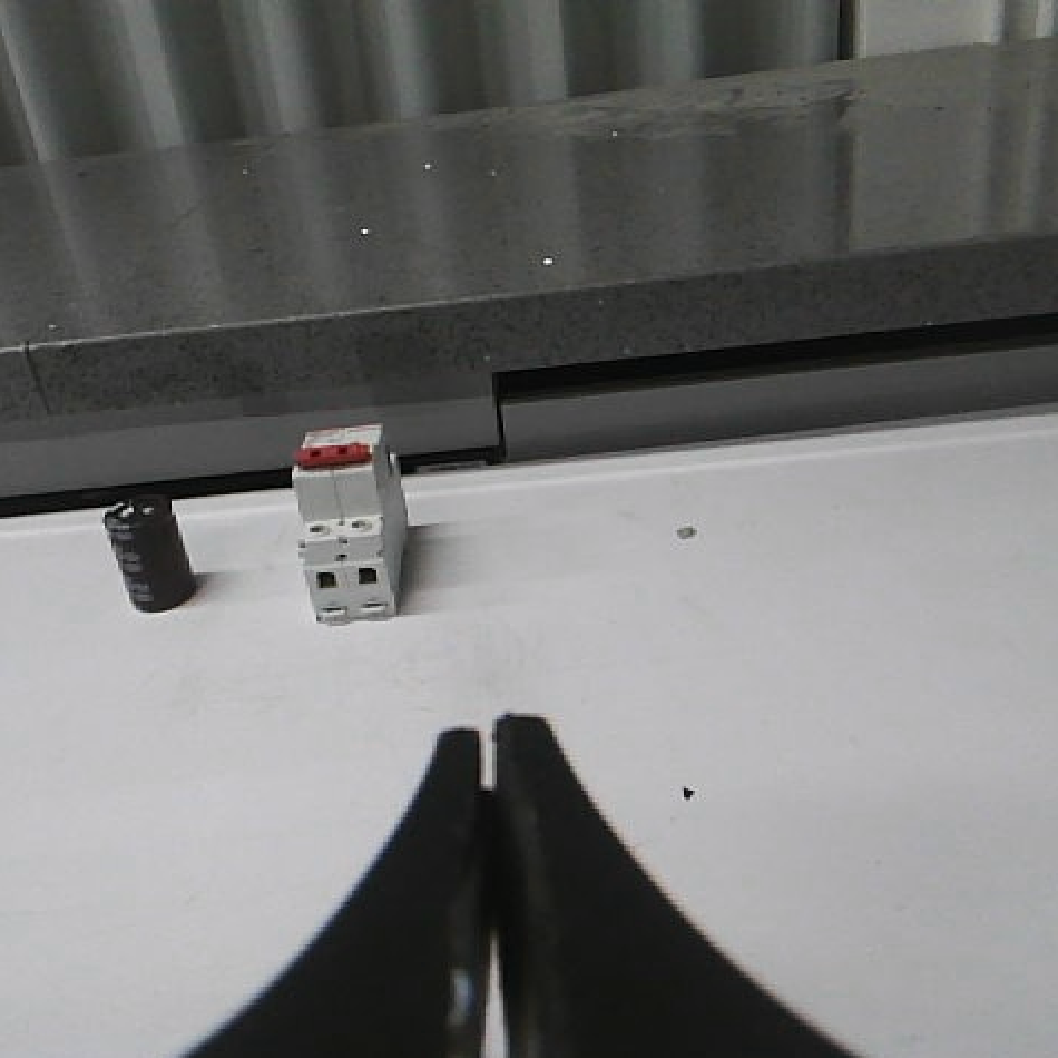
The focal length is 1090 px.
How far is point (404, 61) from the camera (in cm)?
107.4
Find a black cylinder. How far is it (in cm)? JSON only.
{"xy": [143, 529], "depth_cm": 47.4}
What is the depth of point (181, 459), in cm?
58.8
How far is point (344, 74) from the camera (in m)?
1.111
